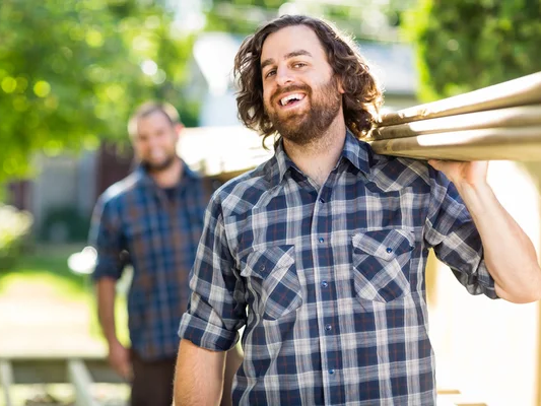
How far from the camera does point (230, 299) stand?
8.34 feet

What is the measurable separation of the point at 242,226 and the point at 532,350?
4.27ft

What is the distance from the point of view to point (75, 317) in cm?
1287

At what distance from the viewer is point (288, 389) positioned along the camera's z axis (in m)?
2.36

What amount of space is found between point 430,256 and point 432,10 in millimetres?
2712

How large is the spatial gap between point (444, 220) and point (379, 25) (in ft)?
77.8

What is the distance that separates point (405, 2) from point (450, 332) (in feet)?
50.8

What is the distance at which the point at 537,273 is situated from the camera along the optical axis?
7.38ft

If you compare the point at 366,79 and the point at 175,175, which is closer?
the point at 366,79

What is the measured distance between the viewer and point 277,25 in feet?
8.51

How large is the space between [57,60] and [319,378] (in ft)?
19.8

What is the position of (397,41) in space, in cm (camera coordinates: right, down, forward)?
(308, -393, 2230)

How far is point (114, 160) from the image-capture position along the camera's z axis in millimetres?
23494

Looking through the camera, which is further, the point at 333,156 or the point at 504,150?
the point at 333,156

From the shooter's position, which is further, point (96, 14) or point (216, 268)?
point (96, 14)

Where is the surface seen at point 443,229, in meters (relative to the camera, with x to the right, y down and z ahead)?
(0.45, 0.07, 2.37)

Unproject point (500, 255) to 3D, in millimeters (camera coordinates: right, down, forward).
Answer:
(558, 127, 2225)

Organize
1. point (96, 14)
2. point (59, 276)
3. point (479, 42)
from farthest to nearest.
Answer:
point (59, 276)
point (96, 14)
point (479, 42)

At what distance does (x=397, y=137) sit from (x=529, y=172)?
995 millimetres

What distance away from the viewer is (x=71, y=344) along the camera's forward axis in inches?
422

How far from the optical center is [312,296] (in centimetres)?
237

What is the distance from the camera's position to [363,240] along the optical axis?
2388mm

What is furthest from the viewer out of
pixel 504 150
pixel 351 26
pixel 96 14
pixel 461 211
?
pixel 351 26
